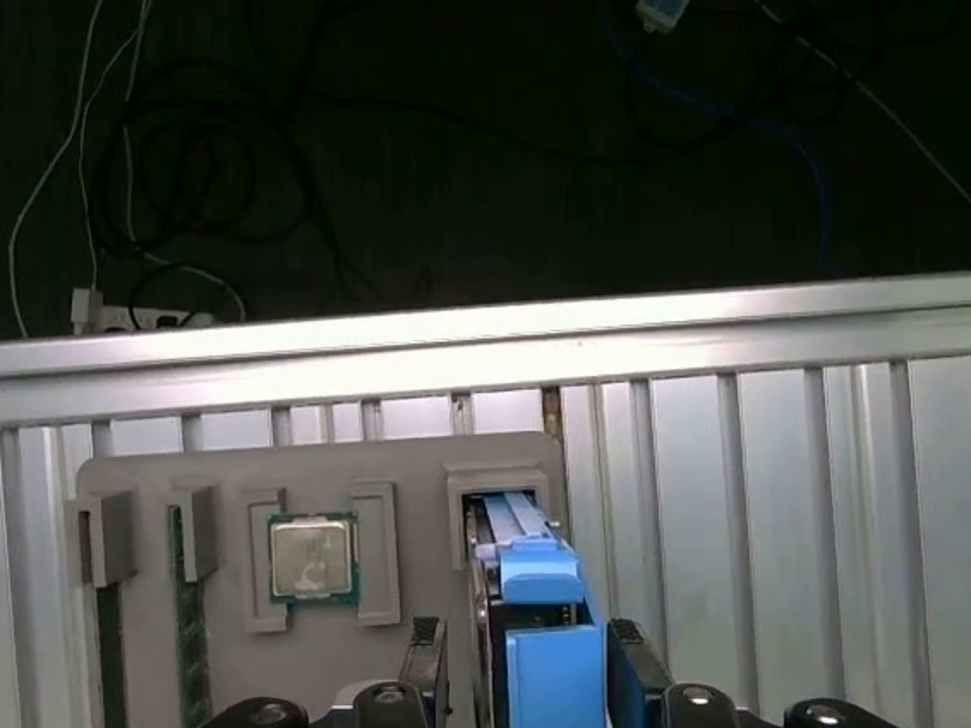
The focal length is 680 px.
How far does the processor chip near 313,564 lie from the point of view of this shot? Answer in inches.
That's 10.9in.
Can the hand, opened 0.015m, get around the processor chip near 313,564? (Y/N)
N
